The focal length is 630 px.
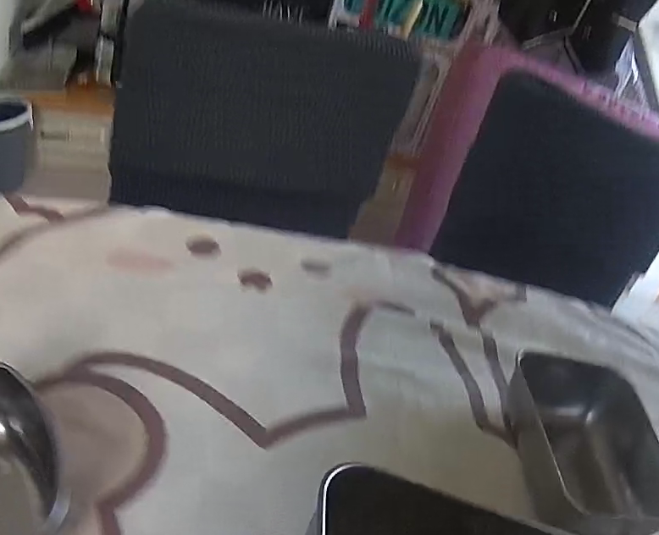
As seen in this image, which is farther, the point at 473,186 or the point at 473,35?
the point at 473,35

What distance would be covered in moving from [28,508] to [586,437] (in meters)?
0.377

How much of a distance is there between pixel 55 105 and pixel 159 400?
1.811 meters

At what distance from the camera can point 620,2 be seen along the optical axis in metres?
1.670

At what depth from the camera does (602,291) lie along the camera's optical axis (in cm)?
109.4

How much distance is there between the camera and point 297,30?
776mm

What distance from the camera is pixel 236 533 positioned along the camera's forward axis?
0.292 m

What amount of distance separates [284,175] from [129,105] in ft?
0.784

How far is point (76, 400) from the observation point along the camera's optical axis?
33.3cm

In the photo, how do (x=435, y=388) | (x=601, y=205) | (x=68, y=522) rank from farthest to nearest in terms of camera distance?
(x=601, y=205) → (x=435, y=388) → (x=68, y=522)

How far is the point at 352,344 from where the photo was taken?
43.5 cm

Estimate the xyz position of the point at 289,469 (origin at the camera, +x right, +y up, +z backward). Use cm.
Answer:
(-2.2, -11.1, -33.5)

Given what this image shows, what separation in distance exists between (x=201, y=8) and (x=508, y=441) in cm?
63.0

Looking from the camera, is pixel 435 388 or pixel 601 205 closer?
pixel 435 388

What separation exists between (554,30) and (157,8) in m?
1.406

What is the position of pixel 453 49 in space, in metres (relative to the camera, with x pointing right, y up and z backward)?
(0.372, 0.696, -1.866)

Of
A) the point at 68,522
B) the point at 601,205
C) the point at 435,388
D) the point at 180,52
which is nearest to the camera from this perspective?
the point at 68,522

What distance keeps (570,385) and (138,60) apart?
0.634 m

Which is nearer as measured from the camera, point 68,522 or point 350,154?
point 68,522

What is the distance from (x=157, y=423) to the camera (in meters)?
0.336

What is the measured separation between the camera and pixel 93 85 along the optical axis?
1.982 m

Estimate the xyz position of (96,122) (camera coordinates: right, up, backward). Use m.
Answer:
(-0.723, 0.495, -1.889)

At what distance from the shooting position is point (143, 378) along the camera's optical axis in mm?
360
